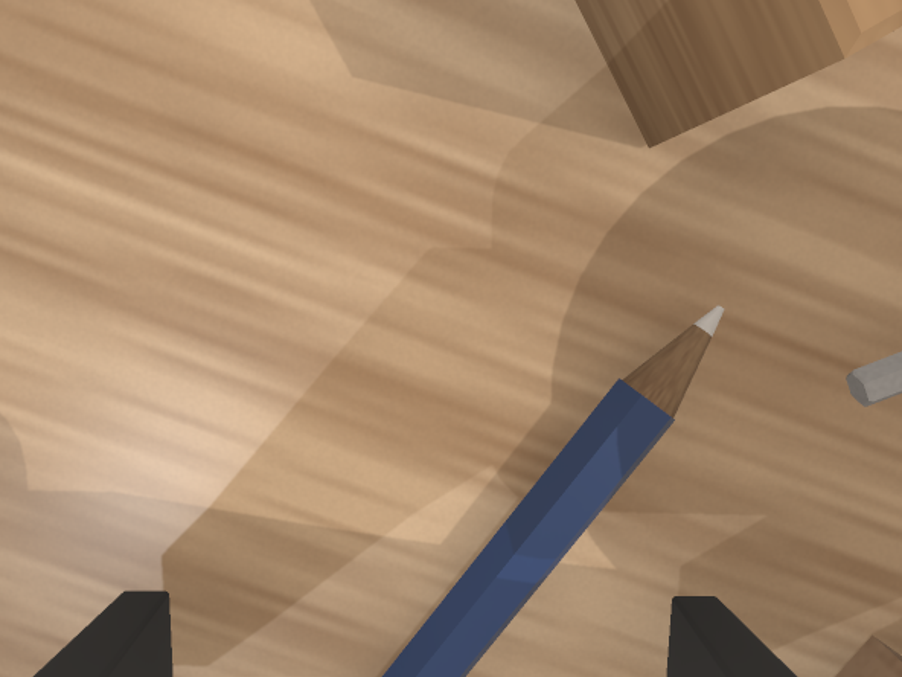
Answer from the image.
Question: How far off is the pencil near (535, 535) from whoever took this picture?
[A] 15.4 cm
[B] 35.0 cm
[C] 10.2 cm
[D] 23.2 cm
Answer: C

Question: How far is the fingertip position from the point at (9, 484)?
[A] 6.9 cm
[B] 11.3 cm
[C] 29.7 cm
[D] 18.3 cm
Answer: A

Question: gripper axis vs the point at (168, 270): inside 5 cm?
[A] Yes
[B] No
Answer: B

